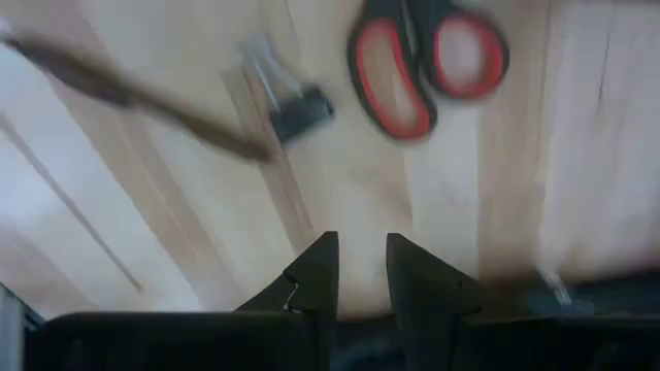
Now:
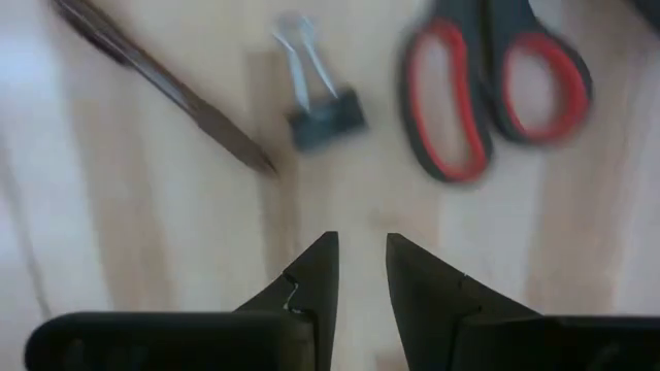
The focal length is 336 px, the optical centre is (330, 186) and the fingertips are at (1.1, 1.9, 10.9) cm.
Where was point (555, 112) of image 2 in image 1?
[482, 71]
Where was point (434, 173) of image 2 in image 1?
[394, 137]
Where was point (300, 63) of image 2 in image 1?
[265, 76]
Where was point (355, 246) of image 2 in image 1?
[347, 204]
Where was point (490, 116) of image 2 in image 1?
[429, 85]
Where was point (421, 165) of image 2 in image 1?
[383, 132]
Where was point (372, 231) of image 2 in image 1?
[357, 187]
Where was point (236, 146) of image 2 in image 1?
[236, 147]
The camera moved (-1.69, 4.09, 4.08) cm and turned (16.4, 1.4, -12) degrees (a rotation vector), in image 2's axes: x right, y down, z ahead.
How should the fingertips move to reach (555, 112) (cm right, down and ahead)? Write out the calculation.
Match in image 1: (482, 71)
Lens distortion: small
With the camera's turn undone = (482, 71) rotated by (-16.4, -1.4, 12) degrees = (476, 202)
Shift in y = 202 - 112 = 90 px
Pixels from centre = 202 - 186 = 16 px
Depth = (focal length · move down - pixels from centre · move ahead) / shift = (336 · 4.09 - 16 · 4.08) / 90 = (1374.24 - 65.28) / 90 = 1308.96 / 90 = 14.5 cm
Right of the camera = (x - centre x) · depth / focal length = (555 - 330) · 14.5 / 336 = 9.7 cm
Down from the camera = (y - centre y) · depth / focal length = (112 - 186) · 14.5 / 336 = -3.2 cm
Offset = (right, down, depth) - fingertips = (9.7, -3.2, 14.5) - (1.1, 1.9, 10.9) = (8.6, -5.1, 3.6) cm
Between the fingers? no
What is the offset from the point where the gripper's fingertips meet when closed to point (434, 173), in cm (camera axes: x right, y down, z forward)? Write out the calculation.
Match in image 1: (394, 137)
Lens distortion: small
With the camera's turn undone = (394, 137) rotated by (-16.4, -1.4, 12) degrees = (385, 247)
Shift in y = 247 - 173 = 74 px
Pixels from centre = 247 - 186 = 61 px
Depth = (focal length · move down - pixels from centre · move ahead) / shift = (336 · 4.09 - 61 · 4.08) / 74 = (1374.24 - 248.88) / 74 = 1125.36 / 74 = 15.2 cm
Right of the camera = (x - centre x) · depth / focal length = (434 - 330) · 15.2 / 336 = 4.7 cm
Down from the camera = (y - centre y) · depth / focal length = (173 - 186) · 15.2 / 336 = -0.6 cm
Offset = (right, down, depth) - fingertips = (4.7, -0.6, 15.2) - (1.1, 1.9, 10.9) = (3.6, -2.5, 4.3) cm
Between the fingers? no
